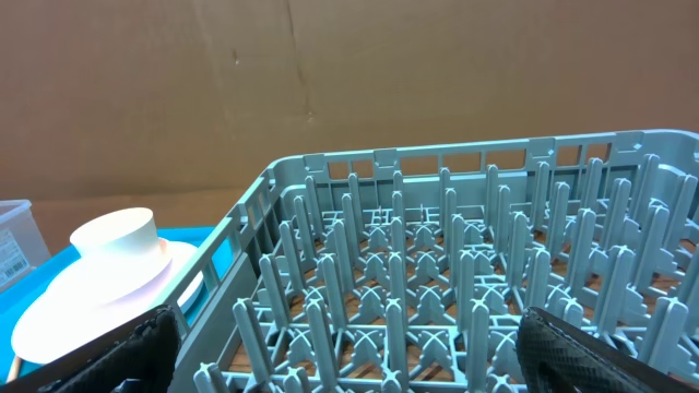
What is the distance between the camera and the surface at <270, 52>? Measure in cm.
around 54.6 centimeters

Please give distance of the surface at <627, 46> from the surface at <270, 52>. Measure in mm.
around 503 millimeters

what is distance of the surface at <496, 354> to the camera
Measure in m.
around 0.249 meters

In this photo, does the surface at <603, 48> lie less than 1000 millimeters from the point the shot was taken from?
yep

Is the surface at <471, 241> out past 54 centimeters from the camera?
nope

